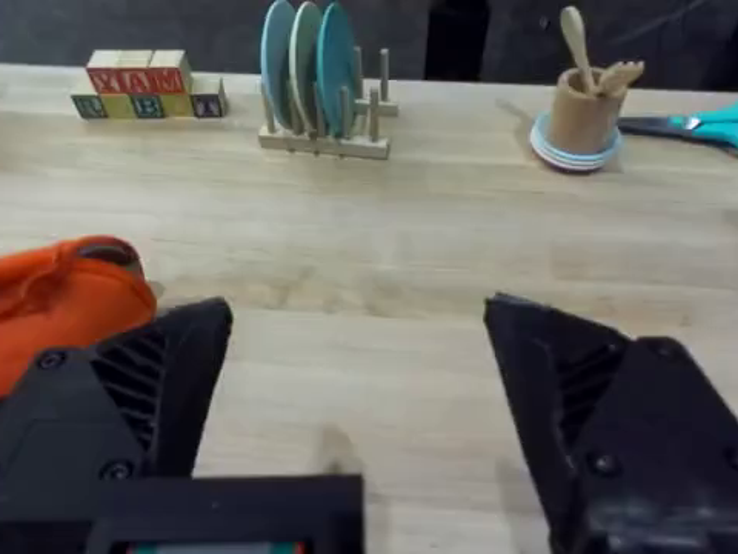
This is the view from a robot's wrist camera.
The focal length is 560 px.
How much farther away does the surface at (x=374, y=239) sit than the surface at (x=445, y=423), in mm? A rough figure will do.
98
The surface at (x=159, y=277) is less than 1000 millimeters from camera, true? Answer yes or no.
yes
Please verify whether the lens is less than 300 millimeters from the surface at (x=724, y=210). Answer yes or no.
no
